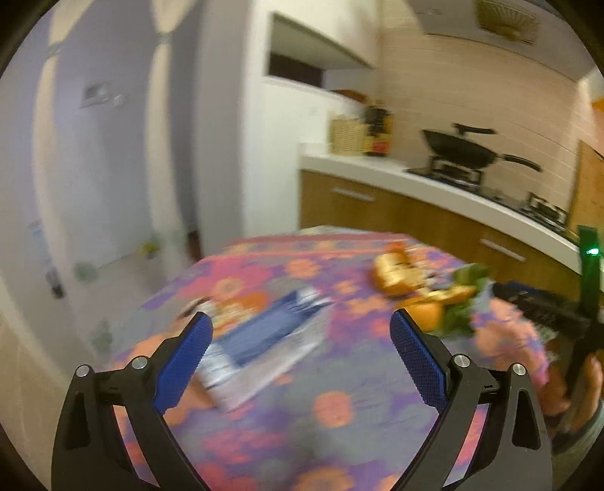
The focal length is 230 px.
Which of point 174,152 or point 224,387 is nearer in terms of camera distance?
point 224,387

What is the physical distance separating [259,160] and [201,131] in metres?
0.28

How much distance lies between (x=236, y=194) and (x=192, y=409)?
59.3 centimetres

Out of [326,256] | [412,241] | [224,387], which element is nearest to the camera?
[224,387]

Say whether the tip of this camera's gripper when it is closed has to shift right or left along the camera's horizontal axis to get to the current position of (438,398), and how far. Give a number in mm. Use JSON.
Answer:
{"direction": "right", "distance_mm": 45}

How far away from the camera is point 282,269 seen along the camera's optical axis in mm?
352

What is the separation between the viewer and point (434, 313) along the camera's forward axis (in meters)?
0.24

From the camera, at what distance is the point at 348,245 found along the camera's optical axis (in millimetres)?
422

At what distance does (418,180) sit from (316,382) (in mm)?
546

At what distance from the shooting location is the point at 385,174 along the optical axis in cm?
59.4

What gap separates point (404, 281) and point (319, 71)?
1343 mm

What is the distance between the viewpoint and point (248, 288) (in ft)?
1.02

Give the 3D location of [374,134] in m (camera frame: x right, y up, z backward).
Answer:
(0.323, 0.519, -0.914)

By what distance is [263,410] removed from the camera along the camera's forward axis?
166 millimetres

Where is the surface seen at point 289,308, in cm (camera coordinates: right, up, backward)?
(-1.1, -5.3, -21.0)

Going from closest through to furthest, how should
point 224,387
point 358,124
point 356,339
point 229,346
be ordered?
point 224,387 → point 229,346 → point 356,339 → point 358,124

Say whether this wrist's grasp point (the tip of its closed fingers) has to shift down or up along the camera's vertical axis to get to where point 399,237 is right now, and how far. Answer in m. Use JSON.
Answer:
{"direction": "up", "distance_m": 0.063}

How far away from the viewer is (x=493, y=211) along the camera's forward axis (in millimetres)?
419

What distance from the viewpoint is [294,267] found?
0.36 metres

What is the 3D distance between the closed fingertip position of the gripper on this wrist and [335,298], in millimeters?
177

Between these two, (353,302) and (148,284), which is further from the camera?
(148,284)

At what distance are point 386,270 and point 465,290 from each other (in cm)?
11.2

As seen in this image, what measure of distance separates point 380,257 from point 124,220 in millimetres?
1943

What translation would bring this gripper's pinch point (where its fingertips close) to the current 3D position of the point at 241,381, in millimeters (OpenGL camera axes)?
(-47, -66, -23)

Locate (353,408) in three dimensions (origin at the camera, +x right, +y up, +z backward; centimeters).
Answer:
(4.6, -14.1, -16.9)

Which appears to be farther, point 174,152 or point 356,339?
point 174,152

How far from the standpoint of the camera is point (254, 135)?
58.2 centimetres
